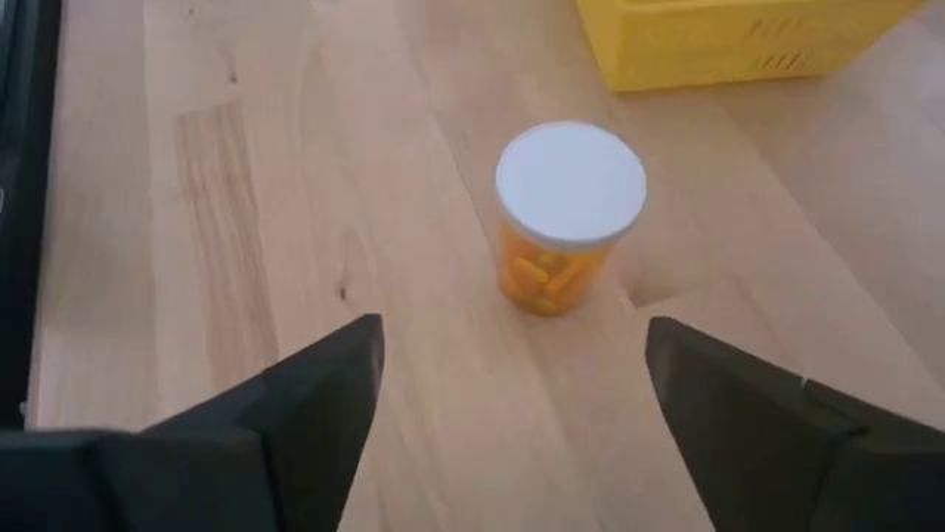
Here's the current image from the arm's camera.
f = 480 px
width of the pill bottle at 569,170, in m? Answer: around 0.041 m
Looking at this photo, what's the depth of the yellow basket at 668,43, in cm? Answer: around 21.5 cm
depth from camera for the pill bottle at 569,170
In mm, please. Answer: around 148 mm
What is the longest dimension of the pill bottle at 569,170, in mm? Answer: around 70 mm
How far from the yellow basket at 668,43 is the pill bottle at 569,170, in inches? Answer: around 4.5 in
